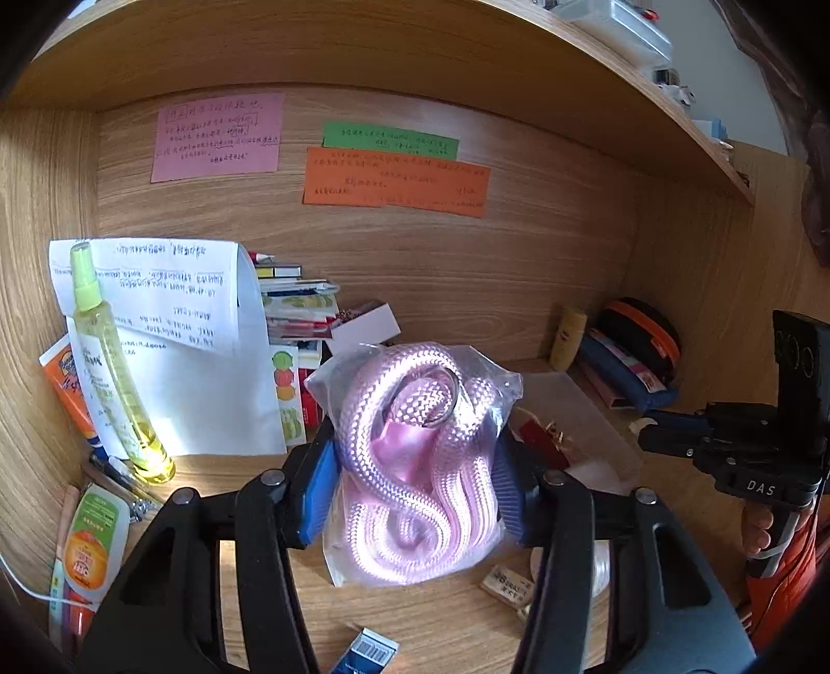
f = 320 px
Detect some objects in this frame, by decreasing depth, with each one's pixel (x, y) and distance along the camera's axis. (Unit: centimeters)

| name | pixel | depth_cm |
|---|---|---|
| yellow bottle | [568, 338] | 44.5 |
| clear plastic container | [574, 408] | 30.5 |
| orange sticky note | [340, 177] | 29.7 |
| green sticky note | [341, 135] | 27.3 |
| pink sticky note | [240, 134] | 23.7 |
| white handwritten paper | [198, 399] | 22.4 |
| white handwritten paper | [182, 291] | 14.9 |

